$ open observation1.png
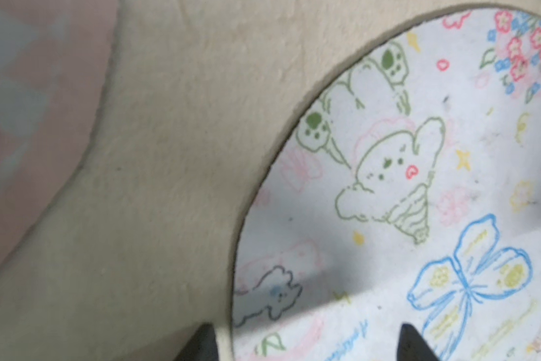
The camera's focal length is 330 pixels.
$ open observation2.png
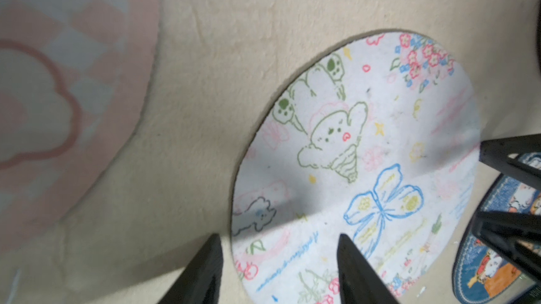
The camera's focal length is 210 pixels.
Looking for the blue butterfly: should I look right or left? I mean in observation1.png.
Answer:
Right
